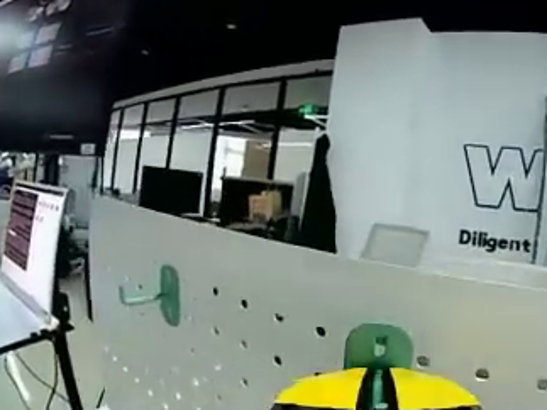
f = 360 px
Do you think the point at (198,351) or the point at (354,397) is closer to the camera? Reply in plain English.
It's the point at (354,397).
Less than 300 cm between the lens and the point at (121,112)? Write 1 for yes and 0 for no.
0
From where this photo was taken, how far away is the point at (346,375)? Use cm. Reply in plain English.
About 10 cm.
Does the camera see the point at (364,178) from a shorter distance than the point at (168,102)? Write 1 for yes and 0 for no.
1
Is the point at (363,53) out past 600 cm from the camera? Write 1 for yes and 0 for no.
0
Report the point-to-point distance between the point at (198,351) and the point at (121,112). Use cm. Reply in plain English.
My estimate is 640 cm.
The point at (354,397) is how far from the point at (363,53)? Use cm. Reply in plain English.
Just about 307 cm.
